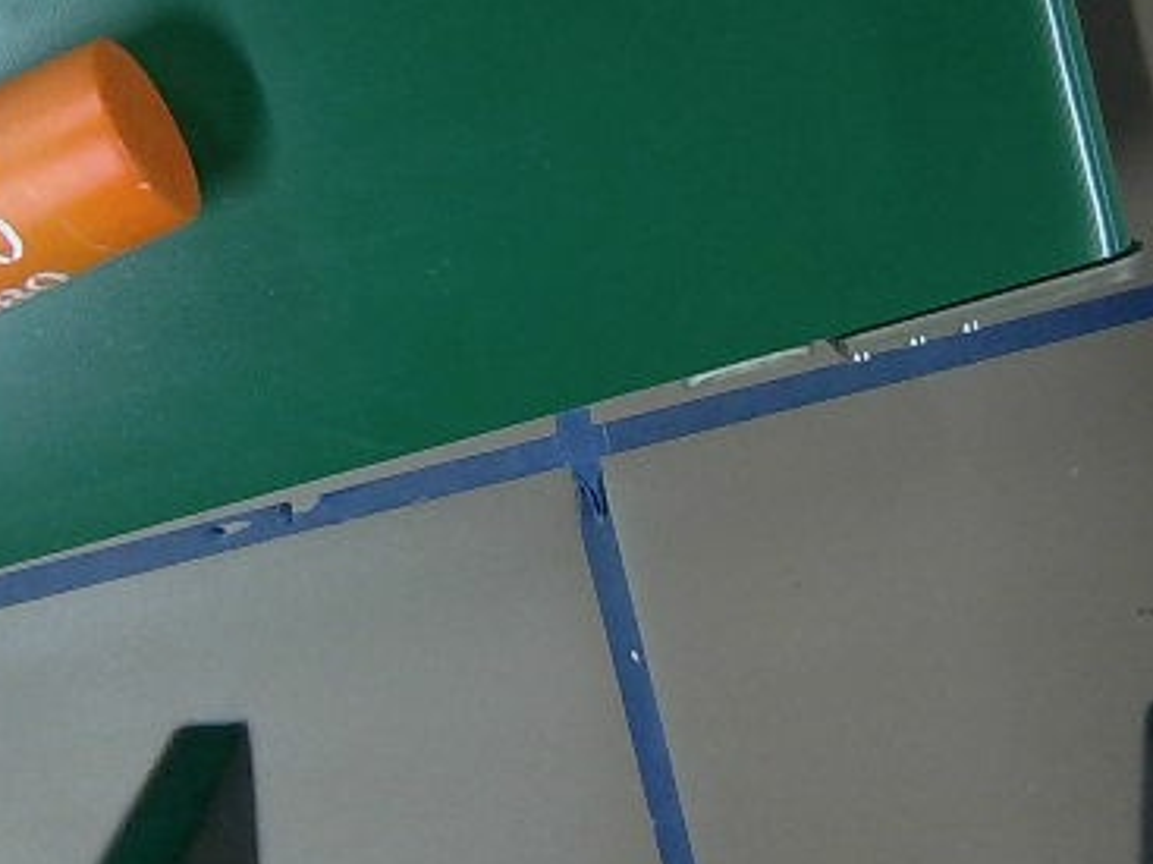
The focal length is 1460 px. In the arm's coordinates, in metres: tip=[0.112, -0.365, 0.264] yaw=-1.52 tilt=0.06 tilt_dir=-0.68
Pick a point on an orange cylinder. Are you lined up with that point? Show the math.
Orange cylinder: pixel (48, 174)
Going straight down, the gripper lands at: (603, 400)
Offset right in the picture: about -0.122 m
Offset up in the picture: about 0.059 m
Picture right, in the arm's axes = (cos(yaw), sin(yaw)) = (cos(-1.52), sin(-1.52)) = (0.051, -0.999)
Picture up, in the arm's axes = (-sin(yaw), cos(yaw)) = (0.999, 0.051)
Move = offset right * picture right + offset up * picture up = -0.122 * (0.051, -0.999) + 0.059 * (0.999, 0.051) = (0.053, 0.125) m
New position = tip + move = (0.112, -0.365) + (0.053, 0.125) = (0.165, -0.240) m
Length of the move = sqrt(0.053^2 + 0.125^2) = 0.136 m
Lined up (within 0.02 m)? 0.136 >= 0.02, so no
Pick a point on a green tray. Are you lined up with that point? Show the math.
Green tray: pixel (607, 76)
Going straight down, the gripper lands at: (603, 400)
Offset right in the picture: about 0.003 m
Offset up in the picture: about 0.079 m
Picture right, in the arm's axes = (cos(yaw), sin(yaw)) = (cos(-1.52), sin(-1.52)) = (0.051, -0.999)
Picture up, in the arm's axes = (-sin(yaw), cos(yaw)) = (0.999, 0.051)
Move = offset right * picture right + offset up * picture up = 0.003 * (0.051, -0.999) + 0.079 * (0.999, 0.051) = (0.079, 0.001) m
New position = tip + move = (0.112, -0.365) + (0.079, 0.001) = (0.191, -0.364) m
Length of the move = sqrt(0.079^2 + 0.001^2) = 0.079 m
Lined up (within 0.02 m)? 0.079 >= 0.02, so no
